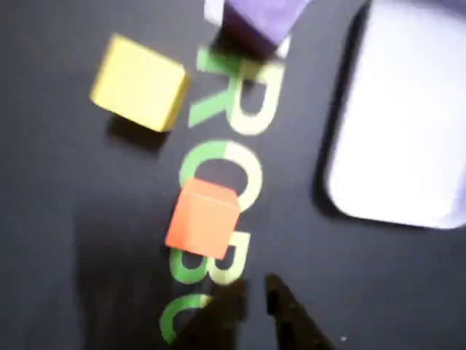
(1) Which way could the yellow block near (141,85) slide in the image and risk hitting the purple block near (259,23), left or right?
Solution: Right
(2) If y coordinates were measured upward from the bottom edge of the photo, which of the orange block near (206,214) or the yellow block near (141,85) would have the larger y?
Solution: The yellow block
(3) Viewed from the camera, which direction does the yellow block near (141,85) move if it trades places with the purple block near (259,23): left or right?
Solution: Right
